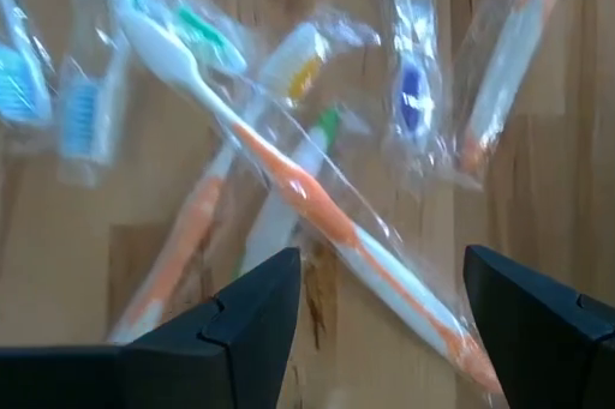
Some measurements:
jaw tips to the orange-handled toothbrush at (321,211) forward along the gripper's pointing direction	2.7 cm.
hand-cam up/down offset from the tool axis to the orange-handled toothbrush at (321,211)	Up: 0.3 cm.
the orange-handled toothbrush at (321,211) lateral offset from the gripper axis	Left: 2.1 cm.
